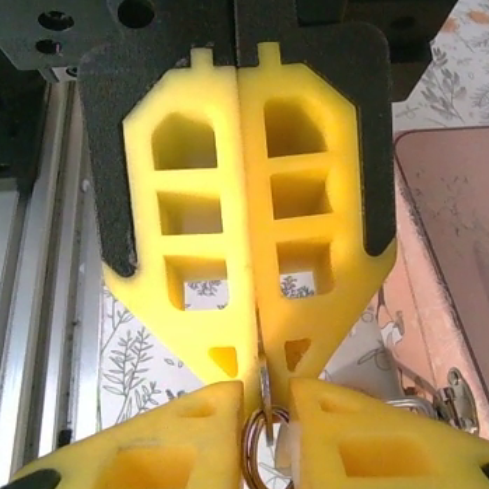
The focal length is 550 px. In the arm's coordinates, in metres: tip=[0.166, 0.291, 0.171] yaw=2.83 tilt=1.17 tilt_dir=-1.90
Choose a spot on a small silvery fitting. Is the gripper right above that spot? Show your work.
Small silvery fitting: pixel (433, 404)
Spot straight below the gripper: below the image
Gap right in the image ≈ 0.068 m
Gap up in the image ≈ 0.043 m
Image right, in the arm's axes = (cos(yaw), sin(yaw)) = (cos(2.83), sin(2.83)) = (-0.952, 0.307)
Image up, in the arm's axes = (-sin(yaw), cos(yaw)) = (-0.307, -0.952)
Move = gap right × image right + gap up × image up = 0.068 × (-0.952, 0.307) + 0.043 × (-0.307, -0.952) = (-0.078, -0.020) m
Goal = tip + move = (0.166, 0.291) + (-0.078, -0.020) = (0.088, 0.271) m
Length of the move = √((-0.078)² + (-0.020)²) = 0.081 m
Lined up (within 0.02 m)? 0.081 ≥ 0.02, so no
